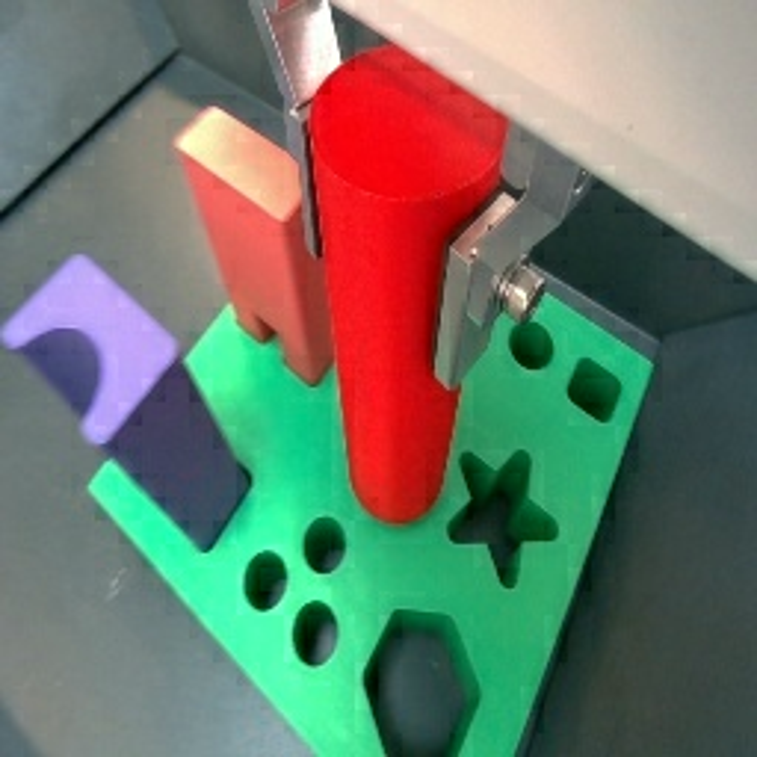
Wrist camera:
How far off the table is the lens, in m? 0.283 m
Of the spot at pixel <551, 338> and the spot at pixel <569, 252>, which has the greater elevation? the spot at pixel <551, 338>
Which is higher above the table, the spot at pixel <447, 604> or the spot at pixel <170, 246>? the spot at pixel <447, 604>
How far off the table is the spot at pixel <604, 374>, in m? 0.045 m
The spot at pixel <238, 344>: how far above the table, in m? 0.050 m
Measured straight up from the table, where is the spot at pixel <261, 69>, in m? 0.027 m
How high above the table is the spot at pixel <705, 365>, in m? 0.028 m
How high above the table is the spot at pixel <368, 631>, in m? 0.050 m
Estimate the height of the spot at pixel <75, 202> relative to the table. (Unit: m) 0.000 m
